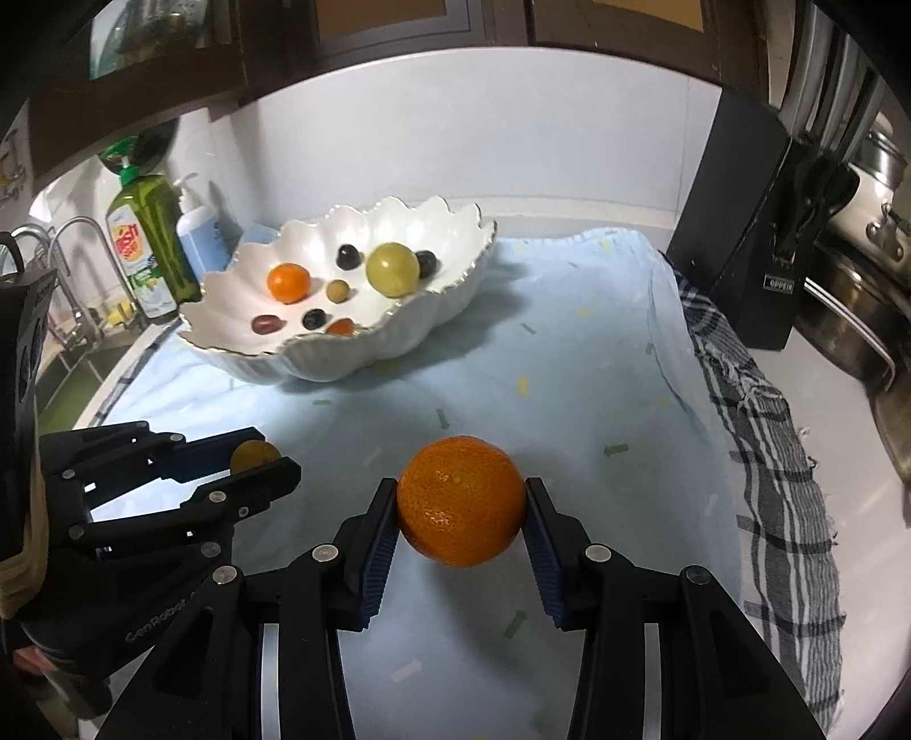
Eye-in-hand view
Measure the width of the small orange fruit at (460, 497) from the image.
[a] 4 centimeters [b] 6 centimeters
Answer:
a
Can you tell me which is farther away, the blue cloth at (570, 363) or the small orange fruit at (460, 497)?
[a] the blue cloth [b] the small orange fruit
Answer:
a
Please tell me the depth of the white scalloped bowl at (393, 327) as seen from the camera.
[a] 12 centimeters [b] 19 centimeters
Answer:
b
